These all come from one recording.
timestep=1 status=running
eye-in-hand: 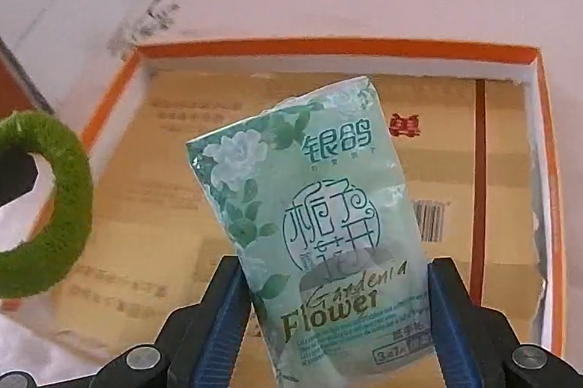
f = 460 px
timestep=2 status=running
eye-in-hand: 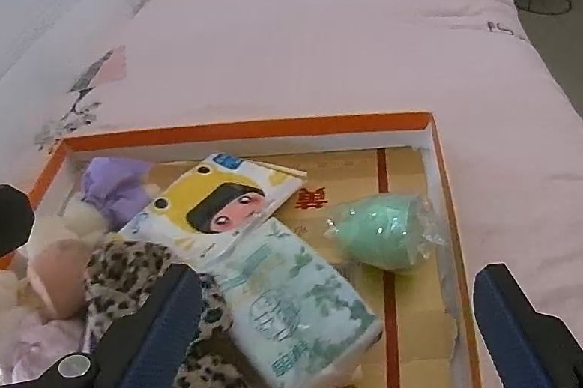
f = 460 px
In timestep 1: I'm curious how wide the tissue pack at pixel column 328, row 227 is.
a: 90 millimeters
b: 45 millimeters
b
